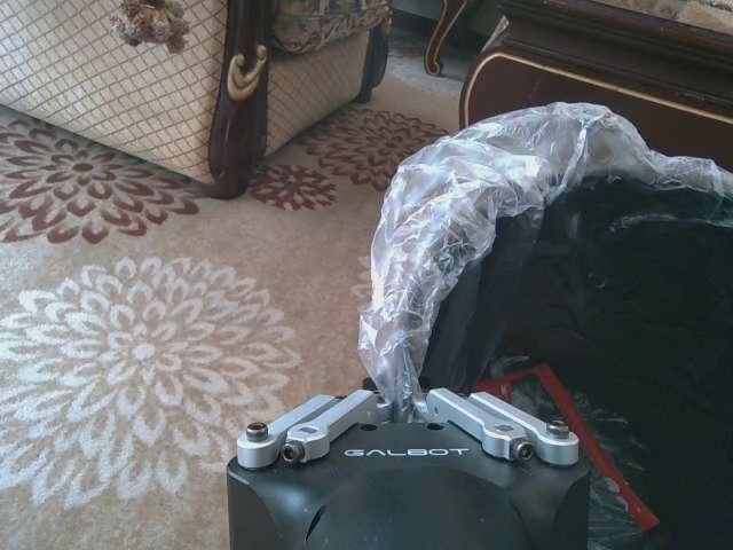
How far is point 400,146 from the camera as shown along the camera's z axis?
140.7 cm

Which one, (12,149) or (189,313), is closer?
(189,313)

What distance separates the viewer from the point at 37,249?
2.582 ft

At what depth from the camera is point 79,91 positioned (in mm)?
905

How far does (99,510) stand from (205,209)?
2.052 feet

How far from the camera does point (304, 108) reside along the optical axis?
1.183 m

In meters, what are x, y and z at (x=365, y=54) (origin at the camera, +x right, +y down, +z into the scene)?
(-0.013, -0.737, 1.452)

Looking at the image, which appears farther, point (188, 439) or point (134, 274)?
point (134, 274)

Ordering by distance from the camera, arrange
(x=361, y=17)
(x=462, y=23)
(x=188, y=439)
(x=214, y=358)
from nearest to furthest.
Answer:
1. (x=188, y=439)
2. (x=214, y=358)
3. (x=361, y=17)
4. (x=462, y=23)

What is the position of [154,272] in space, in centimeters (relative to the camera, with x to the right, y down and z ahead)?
(-38.3, -1.8, 79.8)

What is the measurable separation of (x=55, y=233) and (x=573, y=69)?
95.5 centimetres

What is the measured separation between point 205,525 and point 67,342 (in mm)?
352

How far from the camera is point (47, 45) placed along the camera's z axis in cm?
88.4

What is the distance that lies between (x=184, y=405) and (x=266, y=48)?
681 millimetres

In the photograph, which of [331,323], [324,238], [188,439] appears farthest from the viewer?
[324,238]

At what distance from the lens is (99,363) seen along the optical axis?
64.2 centimetres

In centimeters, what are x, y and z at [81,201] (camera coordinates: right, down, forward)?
(-58.5, -16.5, 90.8)

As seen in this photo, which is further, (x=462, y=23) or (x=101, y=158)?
(x=462, y=23)

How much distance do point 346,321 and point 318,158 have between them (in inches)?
24.27

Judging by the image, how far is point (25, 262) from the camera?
757 millimetres

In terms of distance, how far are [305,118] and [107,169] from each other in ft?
1.655

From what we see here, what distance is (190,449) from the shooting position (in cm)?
57.4

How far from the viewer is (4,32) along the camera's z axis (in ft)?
2.942
